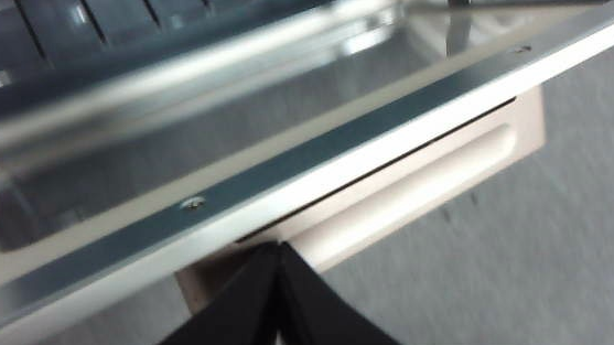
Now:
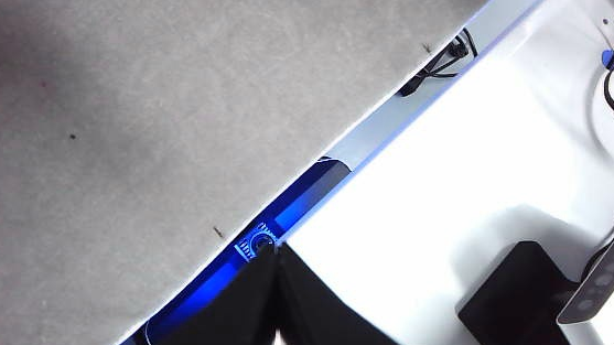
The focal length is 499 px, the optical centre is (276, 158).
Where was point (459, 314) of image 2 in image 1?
out of view
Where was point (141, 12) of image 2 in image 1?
out of view
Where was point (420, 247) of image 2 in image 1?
out of view
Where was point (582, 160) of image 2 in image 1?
out of view
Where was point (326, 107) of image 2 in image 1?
out of view
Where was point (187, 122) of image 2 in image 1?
out of view
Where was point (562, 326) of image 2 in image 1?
out of view
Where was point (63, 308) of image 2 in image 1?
out of view
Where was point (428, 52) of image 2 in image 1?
out of view
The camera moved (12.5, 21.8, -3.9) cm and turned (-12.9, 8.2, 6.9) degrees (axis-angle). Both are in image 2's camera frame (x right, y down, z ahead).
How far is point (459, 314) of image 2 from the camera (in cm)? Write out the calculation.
In image 1: out of view, so can't triangulate
Depth ≈ 35.5 cm
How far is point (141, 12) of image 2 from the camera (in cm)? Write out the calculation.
In image 1: out of view, so can't triangulate
Depth ≈ 33.1 cm
